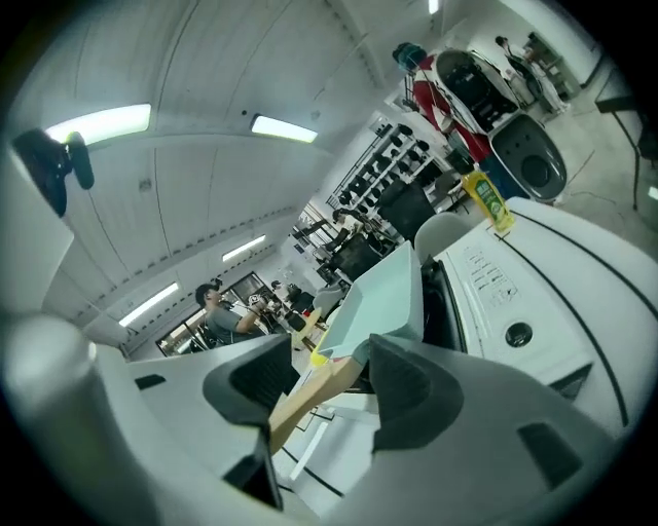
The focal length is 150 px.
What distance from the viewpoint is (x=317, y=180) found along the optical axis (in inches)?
145.60

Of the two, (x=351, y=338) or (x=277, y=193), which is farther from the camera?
(x=277, y=193)

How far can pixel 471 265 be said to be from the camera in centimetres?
16.5

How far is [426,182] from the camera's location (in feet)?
7.621

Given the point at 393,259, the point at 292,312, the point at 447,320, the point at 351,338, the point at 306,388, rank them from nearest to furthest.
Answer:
the point at 306,388, the point at 447,320, the point at 351,338, the point at 393,259, the point at 292,312

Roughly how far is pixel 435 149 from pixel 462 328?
3.215m

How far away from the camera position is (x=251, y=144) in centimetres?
164.3

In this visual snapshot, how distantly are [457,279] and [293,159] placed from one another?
3.195 metres

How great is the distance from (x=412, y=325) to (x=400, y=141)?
3065 mm

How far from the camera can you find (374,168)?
2.525m

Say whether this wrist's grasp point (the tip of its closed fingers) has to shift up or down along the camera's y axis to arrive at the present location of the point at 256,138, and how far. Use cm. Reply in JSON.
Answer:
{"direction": "up", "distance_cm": 153.4}

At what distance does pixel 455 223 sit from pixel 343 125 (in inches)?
140.63

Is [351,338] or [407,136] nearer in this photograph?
[351,338]

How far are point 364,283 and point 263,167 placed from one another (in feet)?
8.883

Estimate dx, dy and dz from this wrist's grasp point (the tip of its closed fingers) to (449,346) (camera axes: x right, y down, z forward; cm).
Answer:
(12.5, 2.8, 1.0)

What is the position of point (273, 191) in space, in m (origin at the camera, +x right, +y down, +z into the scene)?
(-1.127, -1.485, 2.947)

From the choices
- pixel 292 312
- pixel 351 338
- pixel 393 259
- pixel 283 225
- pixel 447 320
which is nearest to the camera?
pixel 447 320

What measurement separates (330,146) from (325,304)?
136.28 inches

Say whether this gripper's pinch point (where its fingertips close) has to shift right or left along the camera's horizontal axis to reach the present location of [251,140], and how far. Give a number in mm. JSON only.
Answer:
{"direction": "left", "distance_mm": 890}

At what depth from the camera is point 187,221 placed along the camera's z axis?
173.4 cm

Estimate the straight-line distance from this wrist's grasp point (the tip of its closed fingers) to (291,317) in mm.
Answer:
1398

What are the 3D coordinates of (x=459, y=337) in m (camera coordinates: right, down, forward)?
(0.126, 0.072, 0.115)

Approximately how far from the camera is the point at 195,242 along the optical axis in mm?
2171

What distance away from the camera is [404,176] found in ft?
7.608

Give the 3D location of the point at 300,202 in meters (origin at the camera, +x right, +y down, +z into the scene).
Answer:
(-0.770, -1.678, 4.111)

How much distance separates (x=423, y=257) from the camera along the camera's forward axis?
71.1 cm

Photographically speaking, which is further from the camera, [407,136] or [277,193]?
[277,193]
